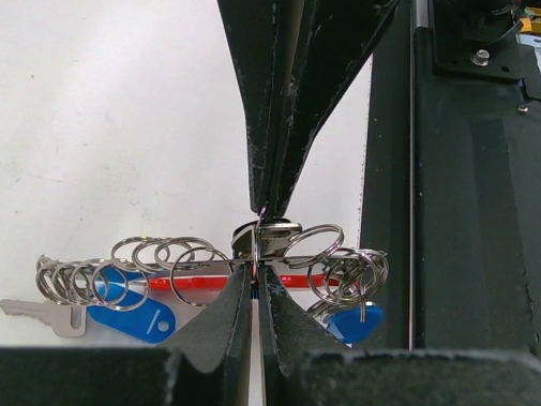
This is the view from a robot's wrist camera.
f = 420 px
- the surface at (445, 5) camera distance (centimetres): 38.0
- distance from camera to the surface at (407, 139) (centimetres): 32.1
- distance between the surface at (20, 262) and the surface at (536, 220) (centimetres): 32.2
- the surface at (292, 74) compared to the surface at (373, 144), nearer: surface at (292, 74)
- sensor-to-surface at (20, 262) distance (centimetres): 23.9
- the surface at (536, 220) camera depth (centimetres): 27.5
